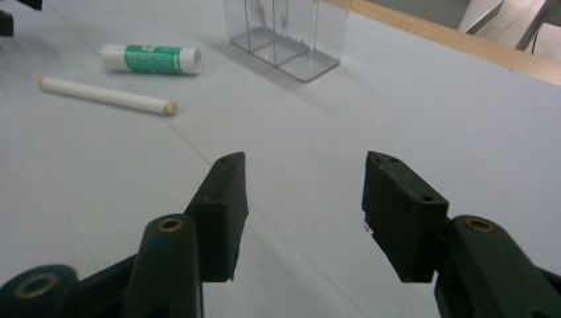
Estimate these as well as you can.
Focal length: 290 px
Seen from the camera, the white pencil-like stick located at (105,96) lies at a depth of 258 millimetres.
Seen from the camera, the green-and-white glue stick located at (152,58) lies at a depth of 280 millimetres.
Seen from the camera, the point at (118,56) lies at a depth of 282 millimetres.
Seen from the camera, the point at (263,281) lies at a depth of 158 millimetres.
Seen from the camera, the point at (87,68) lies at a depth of 308 millimetres.
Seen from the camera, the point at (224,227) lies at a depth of 73 millimetres.
